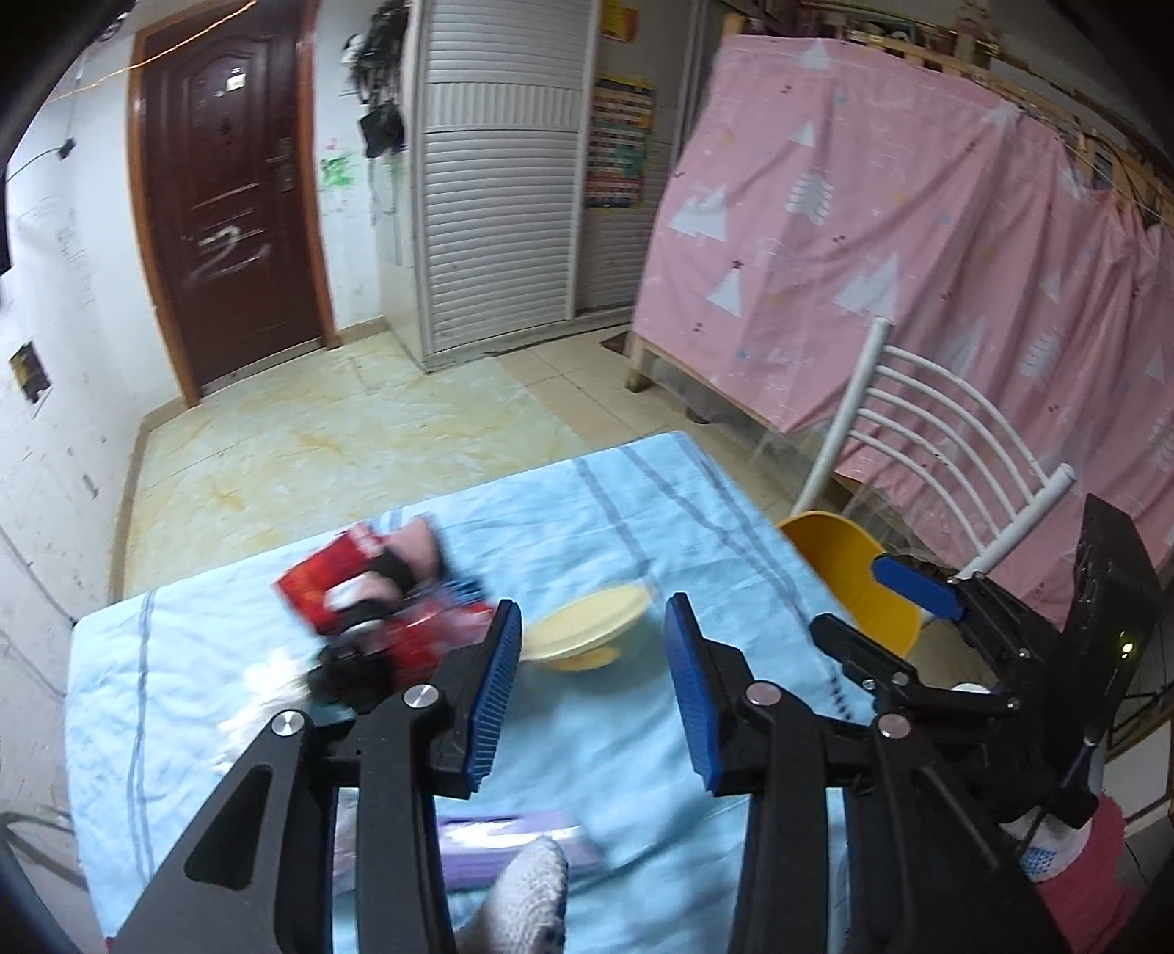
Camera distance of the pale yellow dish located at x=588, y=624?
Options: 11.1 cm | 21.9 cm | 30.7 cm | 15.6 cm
21.9 cm
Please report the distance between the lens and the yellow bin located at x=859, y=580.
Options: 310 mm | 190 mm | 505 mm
505 mm
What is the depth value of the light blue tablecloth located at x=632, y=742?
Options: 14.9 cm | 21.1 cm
21.1 cm
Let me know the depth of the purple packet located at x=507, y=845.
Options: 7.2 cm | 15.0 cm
15.0 cm
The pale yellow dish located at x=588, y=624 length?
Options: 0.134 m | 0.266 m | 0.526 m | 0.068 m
0.068 m
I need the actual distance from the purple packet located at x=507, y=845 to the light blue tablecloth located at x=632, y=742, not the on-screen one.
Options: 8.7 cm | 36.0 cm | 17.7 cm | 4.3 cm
8.7 cm
